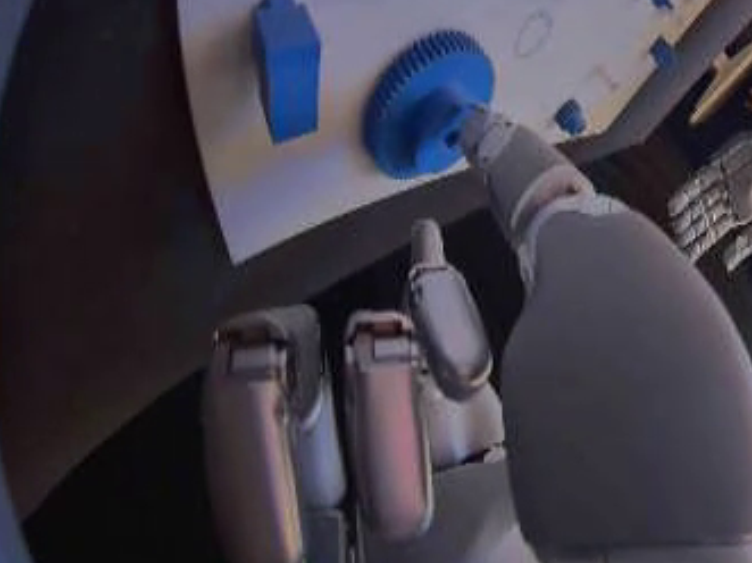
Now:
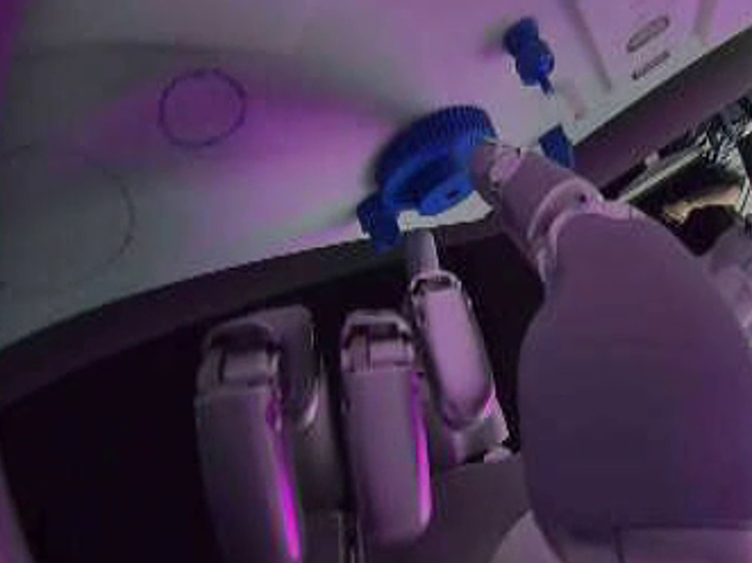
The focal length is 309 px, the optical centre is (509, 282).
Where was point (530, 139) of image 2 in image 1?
[645, 50]
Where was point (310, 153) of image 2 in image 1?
[552, 66]
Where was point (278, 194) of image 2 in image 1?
[529, 96]
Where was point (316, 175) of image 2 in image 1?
[548, 83]
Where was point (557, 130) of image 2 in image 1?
[661, 40]
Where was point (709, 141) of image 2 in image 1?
out of view
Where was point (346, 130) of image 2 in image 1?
[571, 51]
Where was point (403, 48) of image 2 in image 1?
[604, 1]
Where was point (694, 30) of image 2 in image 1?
out of view
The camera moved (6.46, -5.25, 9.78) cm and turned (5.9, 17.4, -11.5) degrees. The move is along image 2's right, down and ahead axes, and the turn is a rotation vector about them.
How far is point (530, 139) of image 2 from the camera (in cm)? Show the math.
In image 1: (645, 50)
Lens distortion: too large to triangulate
Estimated depth ≈ 20.3 cm
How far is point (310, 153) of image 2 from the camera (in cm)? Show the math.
In image 1: (552, 66)
Lens distortion: too large to triangulate
Estimated depth ≈ 9.7 cm
